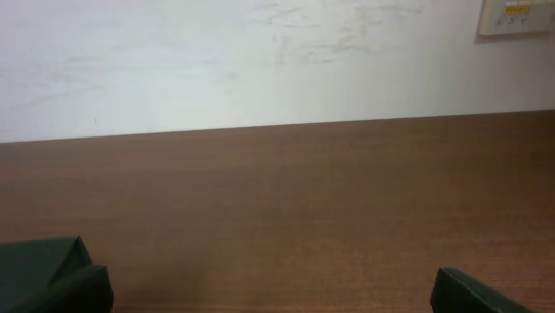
**Where along the depth axis is the spot at (51, 211), counting from the camera?
[A] 428 mm
[B] 99 mm
[C] 161 mm
[D] 262 mm**
[A] 428 mm

**Depth-wise, the spot at (38, 168) or the spot at (209, 281): which comes first?
[A] the spot at (38, 168)
[B] the spot at (209, 281)**
[B] the spot at (209, 281)

**Distance from the spot at (197, 125) to the spot at (244, 297)?
[A] 133 mm
[B] 230 mm
[C] 401 mm**
[C] 401 mm

